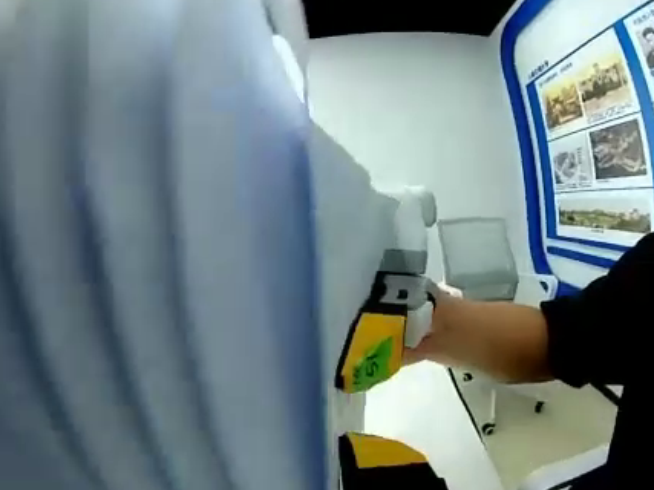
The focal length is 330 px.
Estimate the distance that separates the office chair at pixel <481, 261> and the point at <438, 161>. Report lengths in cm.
97.4 cm
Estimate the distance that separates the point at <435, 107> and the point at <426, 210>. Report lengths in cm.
238.9 cm
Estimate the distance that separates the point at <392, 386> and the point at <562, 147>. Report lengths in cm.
189.6 cm
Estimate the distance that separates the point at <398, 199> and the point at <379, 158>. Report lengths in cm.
220.6 cm
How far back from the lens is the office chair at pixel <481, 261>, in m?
1.599 m
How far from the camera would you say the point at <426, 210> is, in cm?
23.0 cm
